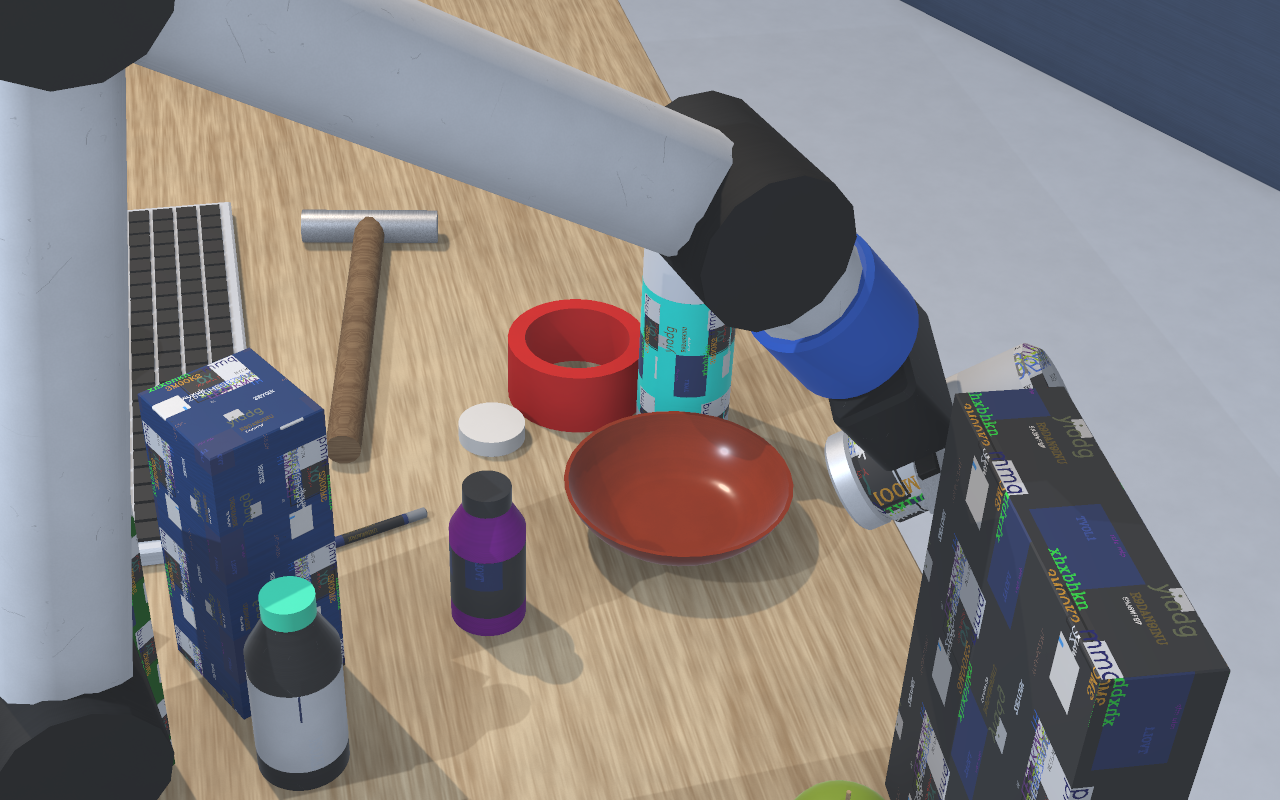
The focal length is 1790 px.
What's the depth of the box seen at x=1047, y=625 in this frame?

about 0.766 meters

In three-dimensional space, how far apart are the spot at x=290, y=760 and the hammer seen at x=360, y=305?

about 0.455 meters

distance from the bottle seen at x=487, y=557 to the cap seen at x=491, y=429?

about 0.201 meters

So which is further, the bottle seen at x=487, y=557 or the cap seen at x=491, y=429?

the cap

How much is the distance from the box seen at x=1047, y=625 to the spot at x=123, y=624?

about 0.401 meters

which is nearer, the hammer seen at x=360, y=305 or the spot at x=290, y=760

the spot at x=290, y=760

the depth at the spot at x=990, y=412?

about 0.854 meters

